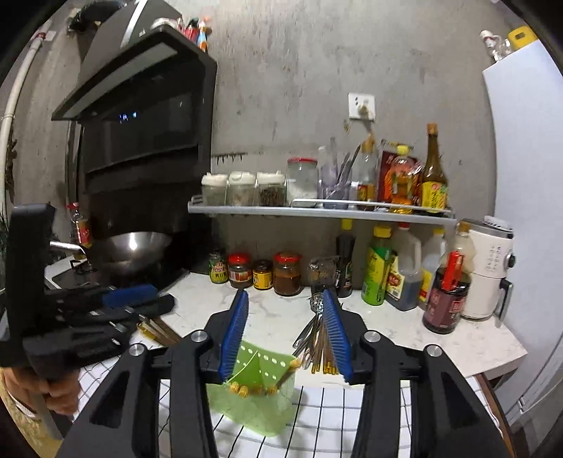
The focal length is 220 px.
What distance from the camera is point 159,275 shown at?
0.715 meters

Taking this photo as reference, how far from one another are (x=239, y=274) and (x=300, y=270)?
0.209 meters

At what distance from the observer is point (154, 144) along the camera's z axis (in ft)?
2.196

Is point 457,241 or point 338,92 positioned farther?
point 338,92

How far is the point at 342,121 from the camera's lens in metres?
0.590

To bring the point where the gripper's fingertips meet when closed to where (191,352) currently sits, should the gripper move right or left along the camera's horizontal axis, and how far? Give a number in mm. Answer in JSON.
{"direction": "left", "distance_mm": 36}

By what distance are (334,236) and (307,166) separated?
0.793ft

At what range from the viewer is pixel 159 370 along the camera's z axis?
0.212ft

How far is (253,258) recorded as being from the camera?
0.764 m

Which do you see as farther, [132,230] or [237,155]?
[132,230]

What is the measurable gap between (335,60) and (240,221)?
2.164 feet

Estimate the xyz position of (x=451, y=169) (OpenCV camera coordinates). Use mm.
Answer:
(566, -241, 544)

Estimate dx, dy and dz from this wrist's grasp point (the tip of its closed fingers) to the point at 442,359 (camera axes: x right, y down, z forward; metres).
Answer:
(0.061, 0.010, -0.071)

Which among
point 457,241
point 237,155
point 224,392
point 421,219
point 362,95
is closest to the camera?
point 224,392

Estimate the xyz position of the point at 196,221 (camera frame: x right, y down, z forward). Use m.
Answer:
(-0.320, -0.073, 0.753)

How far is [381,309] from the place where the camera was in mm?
593

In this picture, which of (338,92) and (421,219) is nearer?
(421,219)

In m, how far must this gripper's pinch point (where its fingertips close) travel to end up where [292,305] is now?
0.532

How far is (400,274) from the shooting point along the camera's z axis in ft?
1.875

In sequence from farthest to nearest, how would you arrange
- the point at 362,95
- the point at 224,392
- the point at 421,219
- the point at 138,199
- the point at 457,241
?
the point at 138,199, the point at 362,95, the point at 421,219, the point at 457,241, the point at 224,392

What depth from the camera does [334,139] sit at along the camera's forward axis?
0.611 metres

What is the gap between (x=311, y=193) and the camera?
585 mm

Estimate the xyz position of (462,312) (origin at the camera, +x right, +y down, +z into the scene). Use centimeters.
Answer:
(54.8, 22.0, 46.9)

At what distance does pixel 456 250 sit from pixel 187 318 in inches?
28.91

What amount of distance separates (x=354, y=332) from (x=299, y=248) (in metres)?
0.633

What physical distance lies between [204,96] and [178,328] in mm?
730

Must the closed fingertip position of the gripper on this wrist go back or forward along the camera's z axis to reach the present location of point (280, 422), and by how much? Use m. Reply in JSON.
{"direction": "forward", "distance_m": 0.115}
